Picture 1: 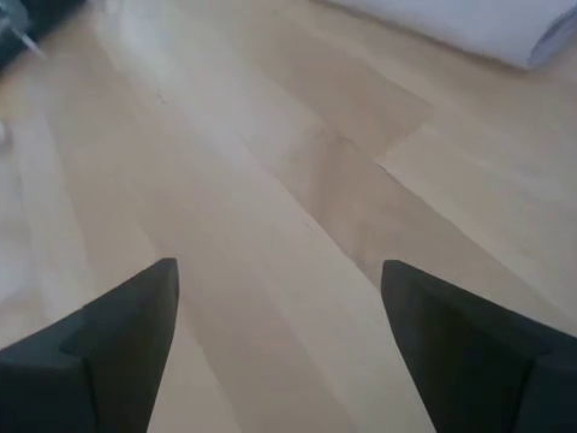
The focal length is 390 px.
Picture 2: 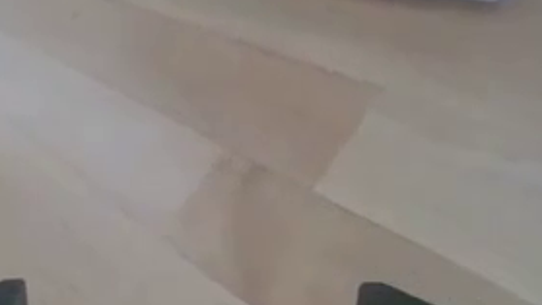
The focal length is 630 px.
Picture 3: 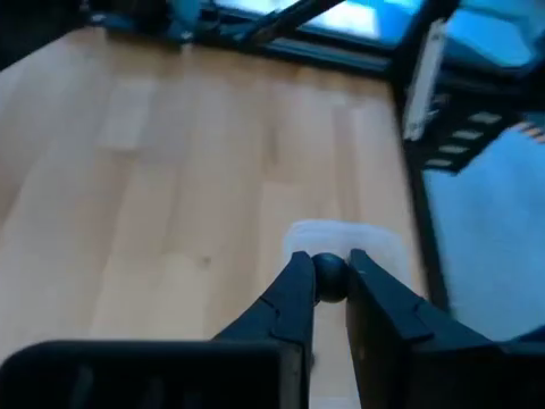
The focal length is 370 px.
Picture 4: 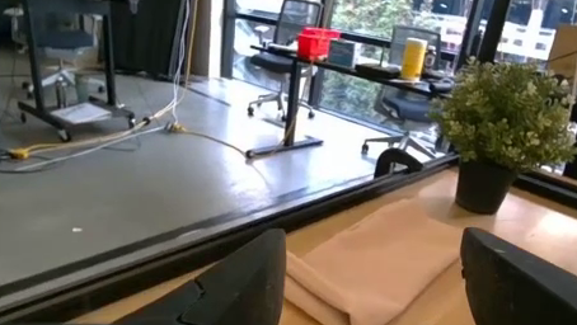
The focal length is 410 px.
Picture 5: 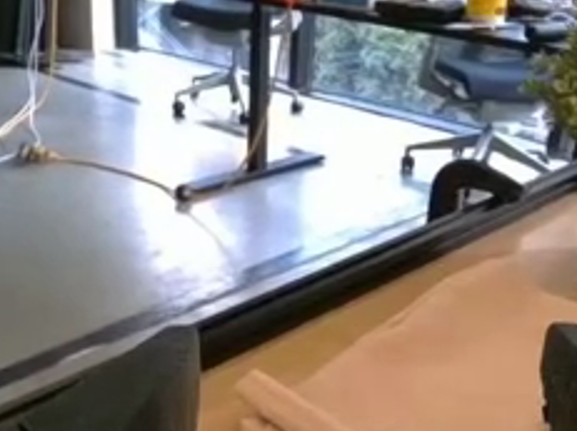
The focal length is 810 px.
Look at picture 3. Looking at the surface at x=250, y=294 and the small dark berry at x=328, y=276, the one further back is the surface at x=250, y=294.
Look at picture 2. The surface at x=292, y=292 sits 0.222 m from the camera.
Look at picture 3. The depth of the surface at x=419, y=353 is 0.053 m.
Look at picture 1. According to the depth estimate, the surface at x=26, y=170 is 0.373 m from the camera.
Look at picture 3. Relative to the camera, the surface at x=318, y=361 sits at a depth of 0.335 m.
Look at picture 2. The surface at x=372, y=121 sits 0.246 m from the camera.
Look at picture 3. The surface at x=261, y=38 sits 0.499 m from the camera.
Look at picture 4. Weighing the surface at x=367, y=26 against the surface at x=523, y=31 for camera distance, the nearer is the surface at x=523, y=31.
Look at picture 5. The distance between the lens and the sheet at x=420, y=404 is 0.410 m.
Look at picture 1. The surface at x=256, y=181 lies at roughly 0.255 m from the camera.
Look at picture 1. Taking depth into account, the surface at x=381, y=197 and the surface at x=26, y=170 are 0.357 m apart.
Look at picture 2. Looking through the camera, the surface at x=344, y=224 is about 0.228 m away.
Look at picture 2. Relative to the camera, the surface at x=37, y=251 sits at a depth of 0.289 m.
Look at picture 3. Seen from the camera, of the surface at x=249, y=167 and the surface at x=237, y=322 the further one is the surface at x=249, y=167.
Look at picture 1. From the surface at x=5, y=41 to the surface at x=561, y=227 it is 0.683 m.
